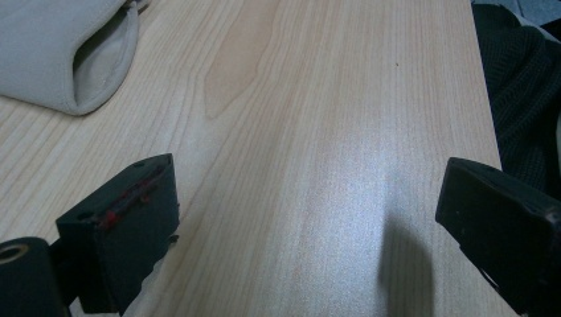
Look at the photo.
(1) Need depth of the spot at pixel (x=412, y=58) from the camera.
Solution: I'd estimate 15.4 cm.
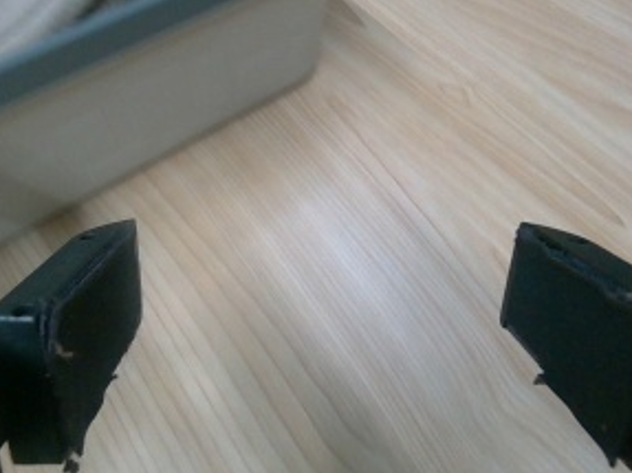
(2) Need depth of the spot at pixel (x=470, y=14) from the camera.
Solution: I'd estimate 29.9 cm.
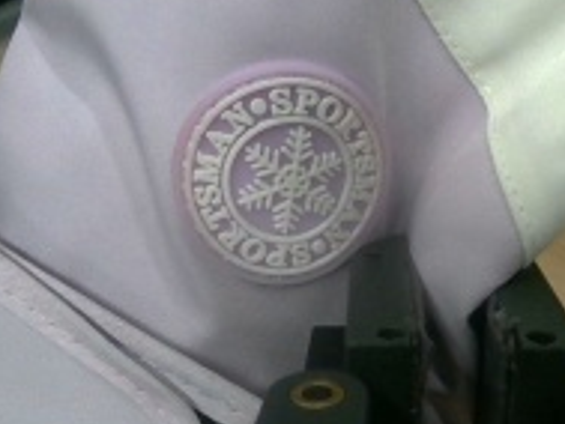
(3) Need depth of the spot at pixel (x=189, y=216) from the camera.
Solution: I'd estimate 9.7 cm.
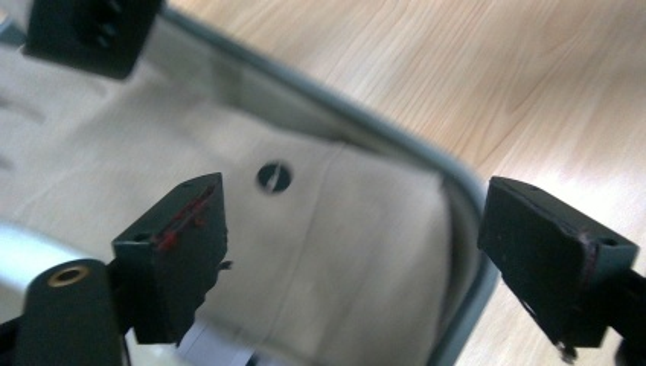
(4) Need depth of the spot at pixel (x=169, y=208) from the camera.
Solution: I'd estimate 7.4 cm.
